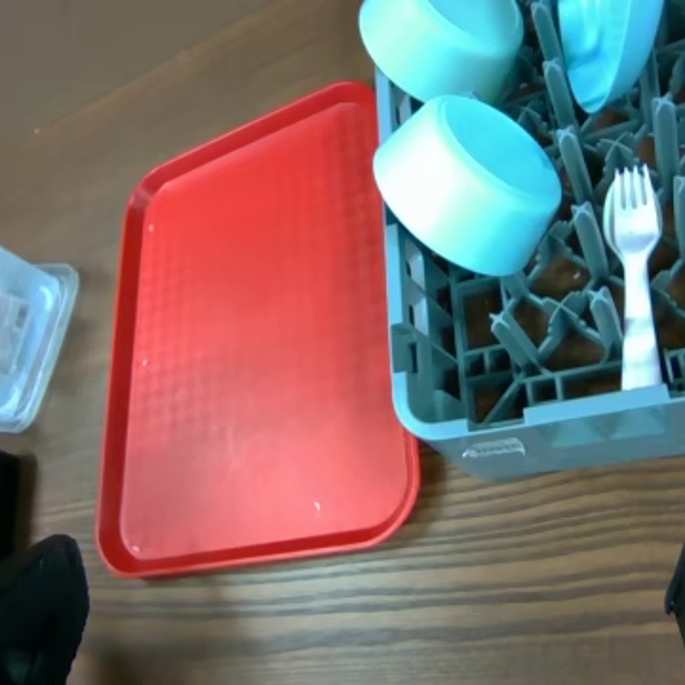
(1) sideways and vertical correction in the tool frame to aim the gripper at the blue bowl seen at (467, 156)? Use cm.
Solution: 4.4 centimetres to the right, then 2.4 centimetres up
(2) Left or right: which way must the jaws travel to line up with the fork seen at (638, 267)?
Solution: Right
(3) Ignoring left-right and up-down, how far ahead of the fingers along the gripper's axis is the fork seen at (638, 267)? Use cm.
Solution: 27.0 centimetres
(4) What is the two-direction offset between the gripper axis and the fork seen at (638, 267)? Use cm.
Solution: 14.7 centimetres to the right, then 3.8 centimetres down
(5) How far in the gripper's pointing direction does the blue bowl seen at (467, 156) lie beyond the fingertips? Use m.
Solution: 0.269 metres
